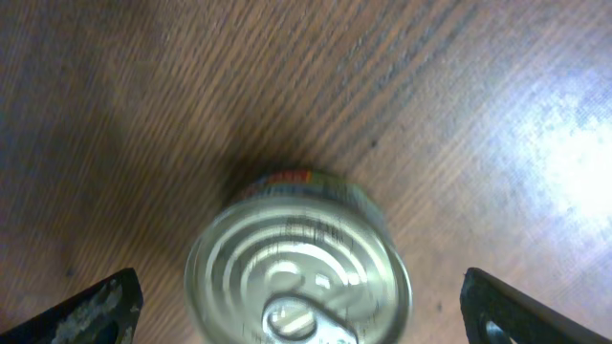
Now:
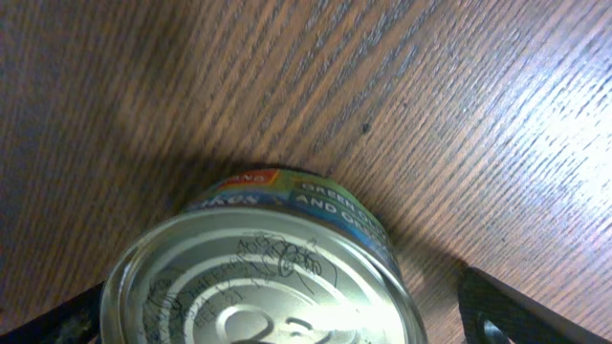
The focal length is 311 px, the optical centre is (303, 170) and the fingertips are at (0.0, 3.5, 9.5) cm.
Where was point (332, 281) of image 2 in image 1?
[350, 249]
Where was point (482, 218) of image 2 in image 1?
[456, 214]
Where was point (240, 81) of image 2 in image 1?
[284, 105]
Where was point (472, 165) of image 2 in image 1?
[450, 175]
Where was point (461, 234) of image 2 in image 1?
[440, 225]
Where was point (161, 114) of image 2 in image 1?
[221, 126]
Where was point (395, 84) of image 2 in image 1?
[397, 114]
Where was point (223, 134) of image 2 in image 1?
[268, 143]
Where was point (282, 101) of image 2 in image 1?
[314, 122]
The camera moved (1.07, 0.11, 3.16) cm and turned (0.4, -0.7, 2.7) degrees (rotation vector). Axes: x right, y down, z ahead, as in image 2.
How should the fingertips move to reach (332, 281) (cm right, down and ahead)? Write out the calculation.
Same point in image 1: (350, 249)
Lens distortion: small
Corrected for the turn = (350, 249) rotated by (-0.4, 0.7, -2.7) degrees = (358, 249)
Parallax in y = 249 − 281 = -32 px
Pixels from centre = 249 − 170 = 79 px
Depth = (focal length × move down − pixels from centre × move ahead) ÷ parallax = (311 × 0.11 − 79 × 3.16) ÷ (-32) = (34.21 − 249.64) ÷ (-32) = -215.43 ÷ (-32) = 6.7 cm
Right of the camera = (x − centre x) × depth ÷ focal length = (332 − 303) × 6.7 ÷ 311 = 0.6 cm
Down from the camera = (y − centre y) × depth ÷ focal length = (281 − 170) × 6.7 ÷ 311 = 2.4 cm
Offset = (right, down, depth) − fingertips = (0.6, 2.4, 6.7) − (0.0, 3.5, 9.5) = (0.6, -1.1, -2.8) cm
Between the fingers? no
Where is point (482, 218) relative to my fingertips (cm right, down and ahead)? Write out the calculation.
Same point in image 1: (456, 214)
Lens distortion: small
Corrected for the turn = (456, 214) rotated by (-0.4, 0.7, -2.7) degrees = (463, 209)
Parallax in x = 463 − 482 = -19 px
Pixels from centre = 463 − 303 = 160 px
Depth = (focal length × move right − pixels from centre × move ahead) ÷ parallax = (311 × 1.07 − 160 × 3.16) ÷ (-19) = (332.77 − 505.6) ÷ (-19) = -172.83 ÷ (-19) = 9.1 cm
Right of the camera = (x − centre x) × depth ÷ focal length = (482 − 303) × 9.1 ÷ 311 = 5.2 cm
Down from the camera = (y − centre y) × depth ÷ focal length = (218 − 170) × 9.1 ÷ 311 = 1.4 cm
Offset = (right, down, depth) − fingertips = (5.2, 1.4, 9.1) − (0.0, 3.5, 9.5) = (5.2, -2.1, -0.4) cm
Between the fingers? no
